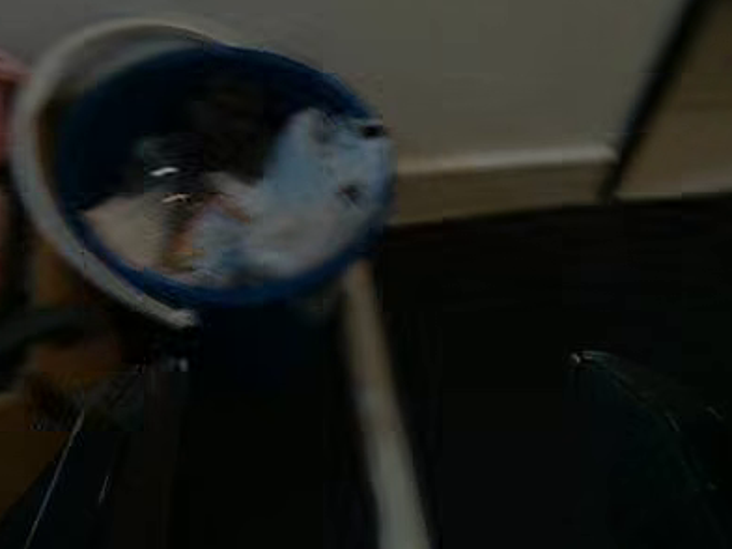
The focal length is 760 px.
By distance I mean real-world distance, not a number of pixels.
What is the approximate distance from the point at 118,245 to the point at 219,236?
0.092 m

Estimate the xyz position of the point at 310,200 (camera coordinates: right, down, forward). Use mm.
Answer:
(-51, -67, 697)

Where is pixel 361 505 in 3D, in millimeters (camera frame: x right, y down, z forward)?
(-6, 247, 829)

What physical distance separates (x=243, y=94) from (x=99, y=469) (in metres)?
0.718

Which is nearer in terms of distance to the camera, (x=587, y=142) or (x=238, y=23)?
(x=238, y=23)

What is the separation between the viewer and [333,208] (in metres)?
0.688

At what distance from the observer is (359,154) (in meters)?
0.699

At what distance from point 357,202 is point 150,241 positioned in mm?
195

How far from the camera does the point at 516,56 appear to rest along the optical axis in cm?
88.1

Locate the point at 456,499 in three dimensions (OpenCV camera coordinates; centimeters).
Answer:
(9.7, 24.4, 84.3)

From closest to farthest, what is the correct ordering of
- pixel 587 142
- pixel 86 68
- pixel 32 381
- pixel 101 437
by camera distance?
1. pixel 101 437
2. pixel 32 381
3. pixel 86 68
4. pixel 587 142

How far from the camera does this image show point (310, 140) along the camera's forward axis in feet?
2.394

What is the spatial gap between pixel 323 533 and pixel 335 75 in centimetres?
50.0

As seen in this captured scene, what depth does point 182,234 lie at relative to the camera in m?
0.724

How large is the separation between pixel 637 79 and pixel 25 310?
74.7 centimetres

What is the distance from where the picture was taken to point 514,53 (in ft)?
2.877

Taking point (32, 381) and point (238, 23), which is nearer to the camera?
point (32, 381)

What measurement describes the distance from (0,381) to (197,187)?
0.274 metres

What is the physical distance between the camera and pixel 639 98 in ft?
3.233

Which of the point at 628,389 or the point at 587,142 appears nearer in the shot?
the point at 628,389

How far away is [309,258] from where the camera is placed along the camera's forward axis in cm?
67.3

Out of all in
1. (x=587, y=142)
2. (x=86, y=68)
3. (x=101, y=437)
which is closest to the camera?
(x=101, y=437)

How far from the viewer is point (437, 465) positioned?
2.824 ft
